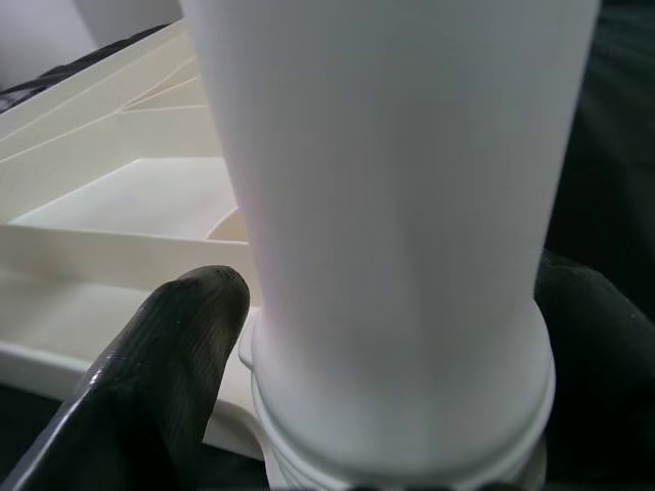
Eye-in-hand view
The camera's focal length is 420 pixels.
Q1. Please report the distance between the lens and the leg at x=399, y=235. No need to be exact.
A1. Depth: 5 cm.

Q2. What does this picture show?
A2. A close-up of a smooth white cylindrical piece between two black gripper fingers, with a pale ribbed plastic panel behind it.

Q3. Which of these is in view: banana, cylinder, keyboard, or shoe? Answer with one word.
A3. Cylinder

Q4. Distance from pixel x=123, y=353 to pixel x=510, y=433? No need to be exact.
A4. 6 cm or so.

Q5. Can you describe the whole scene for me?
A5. A thick white cylindrical part stands upright in the foreground, with a dark gripper finger on either side. Behind it is an off-white plastic piece with raised ribs forming open compartments. The surroundings are mostly dark, with a lighter grey patch in the upper left corner.

